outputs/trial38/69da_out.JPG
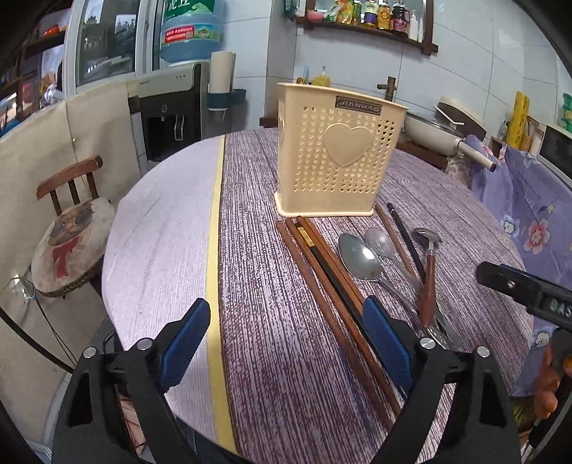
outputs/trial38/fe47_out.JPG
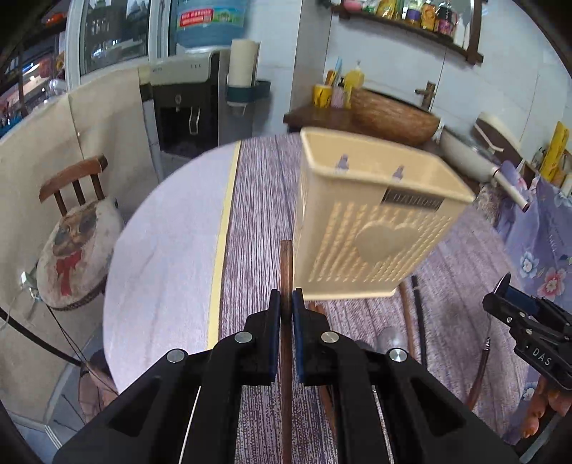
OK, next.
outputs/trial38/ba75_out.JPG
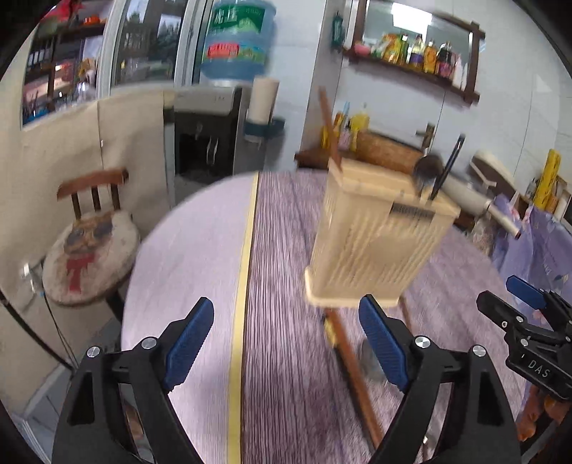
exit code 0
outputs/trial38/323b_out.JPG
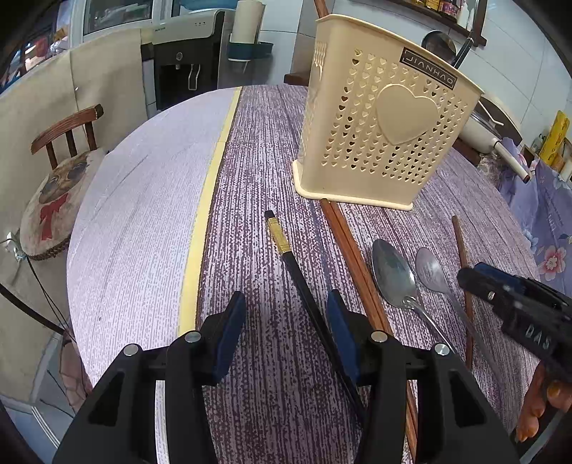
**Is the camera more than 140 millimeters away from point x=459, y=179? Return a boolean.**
true

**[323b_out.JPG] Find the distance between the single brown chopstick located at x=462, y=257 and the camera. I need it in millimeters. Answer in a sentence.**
It's about 180 millimeters away.

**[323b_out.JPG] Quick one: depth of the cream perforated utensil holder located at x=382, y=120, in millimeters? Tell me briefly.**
Somewhere near 131 millimeters.

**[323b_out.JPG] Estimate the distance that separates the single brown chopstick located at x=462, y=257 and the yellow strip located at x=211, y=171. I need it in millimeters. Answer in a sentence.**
They're about 279 millimeters apart.

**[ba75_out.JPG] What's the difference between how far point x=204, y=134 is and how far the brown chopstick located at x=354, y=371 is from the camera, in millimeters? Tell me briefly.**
Estimated 527 millimeters.

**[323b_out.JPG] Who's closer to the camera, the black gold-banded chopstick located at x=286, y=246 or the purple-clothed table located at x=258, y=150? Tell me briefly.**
The black gold-banded chopstick, it seems.

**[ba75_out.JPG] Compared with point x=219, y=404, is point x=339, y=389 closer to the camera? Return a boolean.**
false

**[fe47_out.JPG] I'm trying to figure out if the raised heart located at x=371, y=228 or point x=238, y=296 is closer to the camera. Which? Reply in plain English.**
The raised heart located at x=371, y=228, by the look of it.

